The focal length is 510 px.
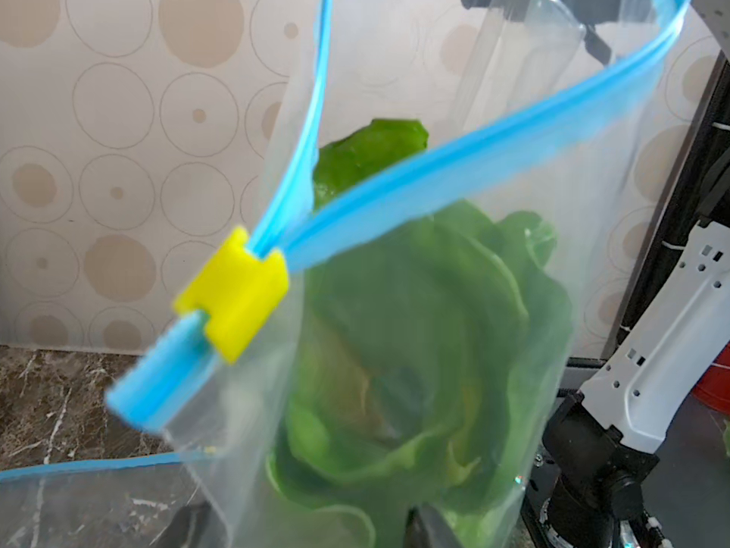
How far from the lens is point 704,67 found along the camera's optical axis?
2.391 feet

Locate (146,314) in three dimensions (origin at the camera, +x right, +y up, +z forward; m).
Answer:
(-0.341, -0.059, 0.761)

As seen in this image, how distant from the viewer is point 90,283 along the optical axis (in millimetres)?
725

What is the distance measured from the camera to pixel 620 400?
0.498 meters

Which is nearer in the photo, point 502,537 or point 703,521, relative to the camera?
point 502,537

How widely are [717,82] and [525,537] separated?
60.7 cm

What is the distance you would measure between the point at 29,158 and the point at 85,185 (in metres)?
0.077

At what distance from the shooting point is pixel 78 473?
52.9 cm

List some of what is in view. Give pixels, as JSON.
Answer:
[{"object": "slider", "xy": [232, 301]}]

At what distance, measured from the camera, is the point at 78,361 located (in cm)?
67.5

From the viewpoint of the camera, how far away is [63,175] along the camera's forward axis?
0.652 metres

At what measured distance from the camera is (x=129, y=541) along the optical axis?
481mm

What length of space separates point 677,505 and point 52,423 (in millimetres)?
743

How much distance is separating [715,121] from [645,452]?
1.571ft

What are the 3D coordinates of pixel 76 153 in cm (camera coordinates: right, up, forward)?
(-39.4, 15.3, 64.3)

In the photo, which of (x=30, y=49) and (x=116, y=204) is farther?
(x=116, y=204)

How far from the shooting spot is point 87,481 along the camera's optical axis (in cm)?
52.2

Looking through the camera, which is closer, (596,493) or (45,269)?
(596,493)
